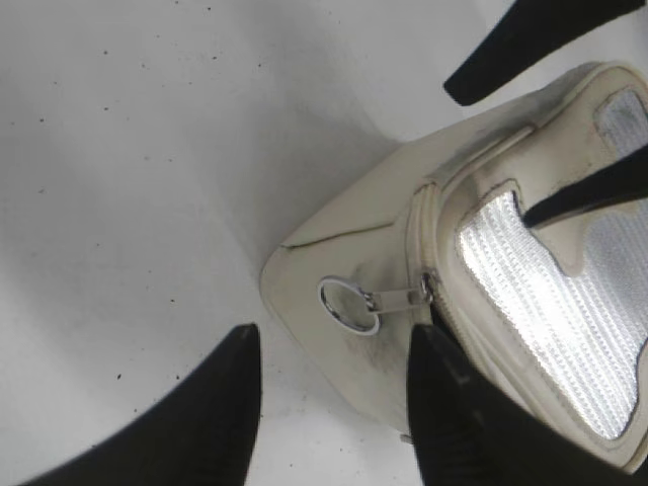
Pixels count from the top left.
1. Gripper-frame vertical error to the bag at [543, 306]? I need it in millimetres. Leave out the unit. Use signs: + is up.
-23
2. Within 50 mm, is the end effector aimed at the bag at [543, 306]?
no
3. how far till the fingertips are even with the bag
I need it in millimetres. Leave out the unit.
72
